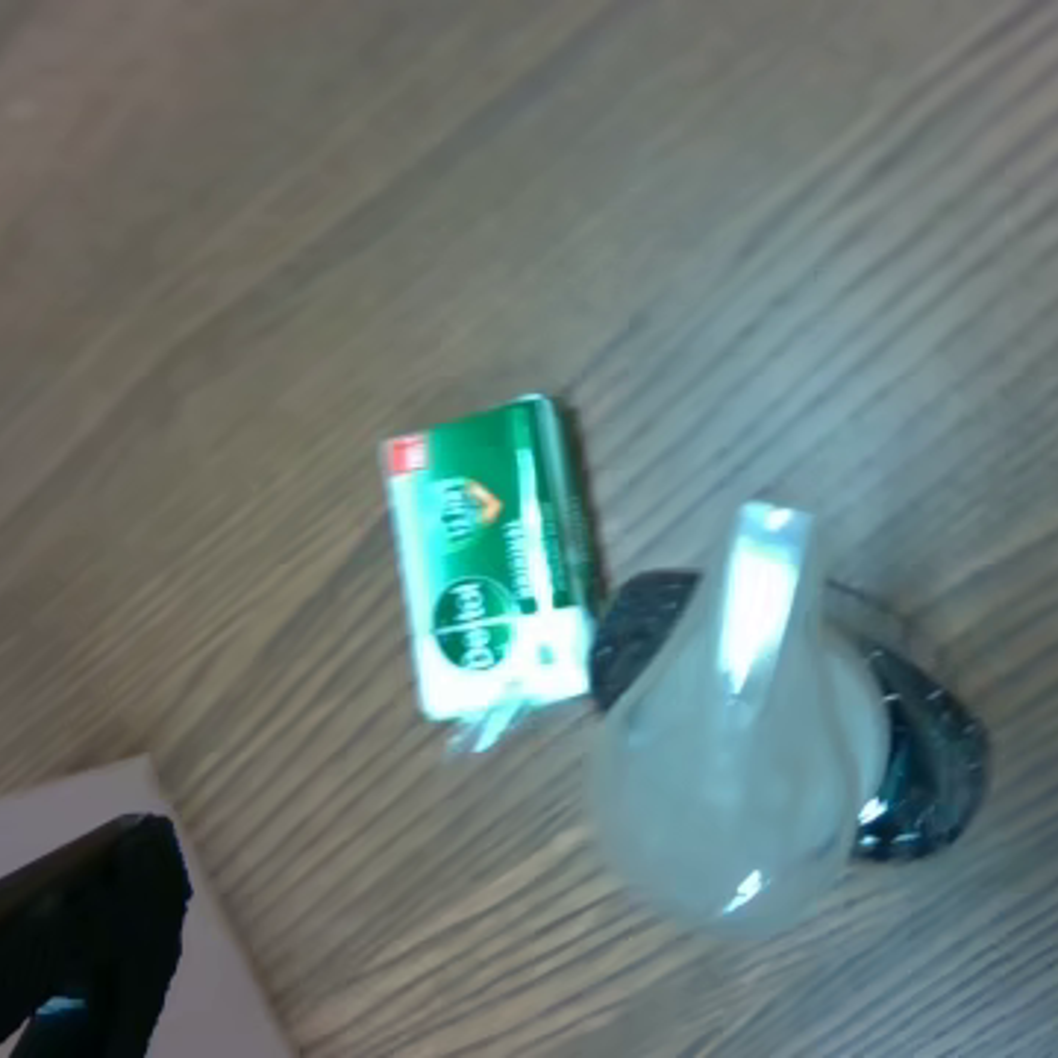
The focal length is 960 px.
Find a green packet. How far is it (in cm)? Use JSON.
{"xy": [495, 553], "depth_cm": 27.9}
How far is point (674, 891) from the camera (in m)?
0.128
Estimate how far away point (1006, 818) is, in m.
0.265
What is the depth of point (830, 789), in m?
0.131
